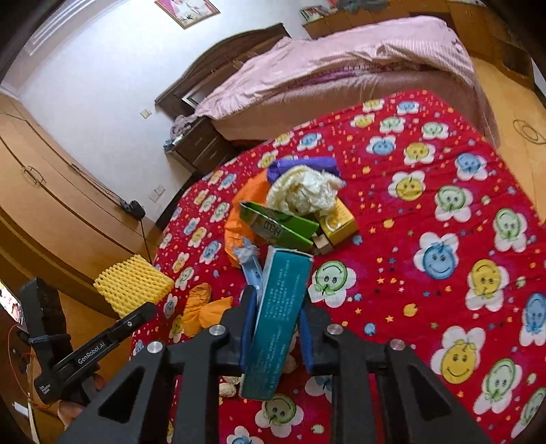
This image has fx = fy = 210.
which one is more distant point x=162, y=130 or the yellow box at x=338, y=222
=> Point x=162, y=130 is deeper.
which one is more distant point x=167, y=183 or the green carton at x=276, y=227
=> It's point x=167, y=183.
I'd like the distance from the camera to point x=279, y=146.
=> It's roughly 12.8 inches from the lens.
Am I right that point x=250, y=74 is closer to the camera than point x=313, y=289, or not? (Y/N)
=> N.
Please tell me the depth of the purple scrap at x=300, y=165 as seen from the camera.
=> Its depth is about 7.1 inches.
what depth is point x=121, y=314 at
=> It's about 6.8 inches away.
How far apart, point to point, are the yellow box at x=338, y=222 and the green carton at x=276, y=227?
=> roughly 2.0 inches
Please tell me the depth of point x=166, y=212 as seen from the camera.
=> Close to 76.6 inches.
